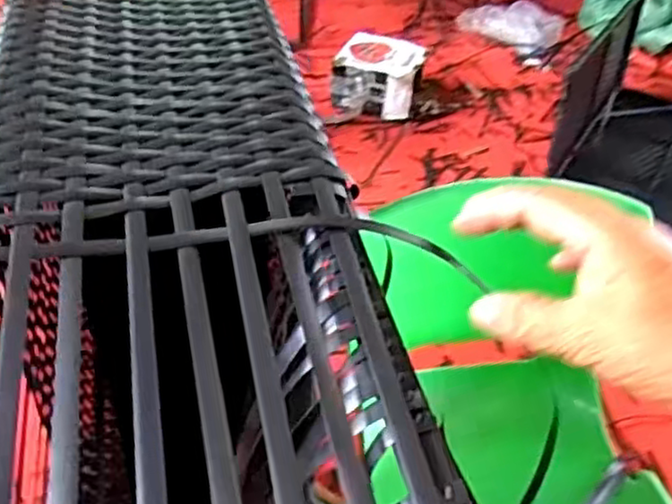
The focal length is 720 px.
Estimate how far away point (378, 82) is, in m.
1.736
